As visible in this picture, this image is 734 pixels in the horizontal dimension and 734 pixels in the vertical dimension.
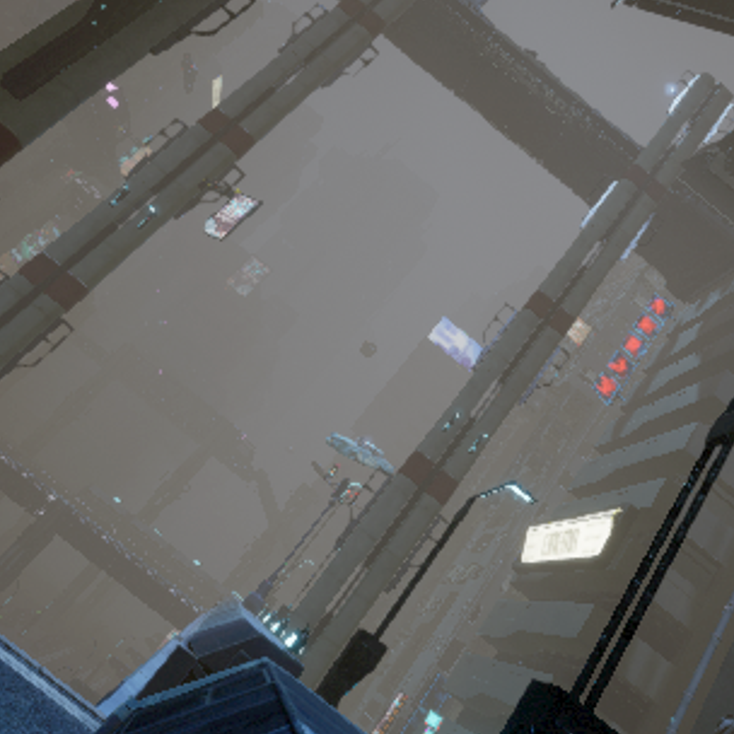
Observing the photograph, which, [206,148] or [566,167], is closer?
[206,148]

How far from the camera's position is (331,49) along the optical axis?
3464cm

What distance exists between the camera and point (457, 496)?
2937 inches

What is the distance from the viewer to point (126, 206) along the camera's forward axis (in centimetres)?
3140

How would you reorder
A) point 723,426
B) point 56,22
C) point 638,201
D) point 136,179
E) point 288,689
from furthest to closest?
point 638,201
point 136,179
point 56,22
point 723,426
point 288,689

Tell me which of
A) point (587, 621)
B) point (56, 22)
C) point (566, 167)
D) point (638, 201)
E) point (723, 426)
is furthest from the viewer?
point (566, 167)

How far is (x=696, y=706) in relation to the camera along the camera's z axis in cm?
2876

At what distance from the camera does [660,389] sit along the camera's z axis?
3993 cm

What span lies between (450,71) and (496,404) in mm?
20321

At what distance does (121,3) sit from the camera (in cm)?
2040

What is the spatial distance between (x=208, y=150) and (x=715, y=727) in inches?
1064

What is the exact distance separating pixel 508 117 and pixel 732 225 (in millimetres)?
13414

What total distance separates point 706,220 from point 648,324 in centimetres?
984

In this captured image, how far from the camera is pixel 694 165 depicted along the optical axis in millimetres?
33928

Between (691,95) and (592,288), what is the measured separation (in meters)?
13.2

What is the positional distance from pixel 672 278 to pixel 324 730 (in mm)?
41943

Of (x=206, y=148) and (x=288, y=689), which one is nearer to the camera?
(x=288, y=689)

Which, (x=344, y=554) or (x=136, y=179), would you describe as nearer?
(x=344, y=554)

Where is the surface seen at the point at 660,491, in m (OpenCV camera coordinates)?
(12.16, 5.01, 30.67)

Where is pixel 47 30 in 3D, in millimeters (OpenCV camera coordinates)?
(-8088, -8849, 20940)

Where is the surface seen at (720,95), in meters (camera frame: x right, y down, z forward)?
(18.91, -14.57, 37.76)

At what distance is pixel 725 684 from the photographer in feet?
59.0

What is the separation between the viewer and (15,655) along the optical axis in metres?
11.7
